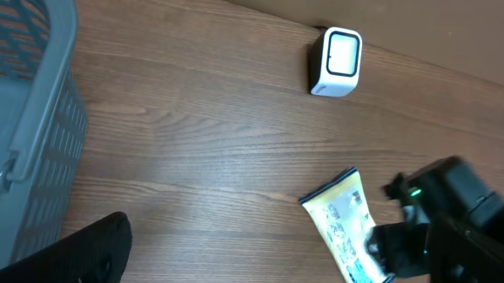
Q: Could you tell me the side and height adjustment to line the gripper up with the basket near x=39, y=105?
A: Left 16.2 centimetres, then up 0.1 centimetres
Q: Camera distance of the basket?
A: 19.4 centimetres
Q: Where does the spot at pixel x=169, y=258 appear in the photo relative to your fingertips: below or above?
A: Below
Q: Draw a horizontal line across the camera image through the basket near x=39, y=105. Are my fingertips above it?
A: No
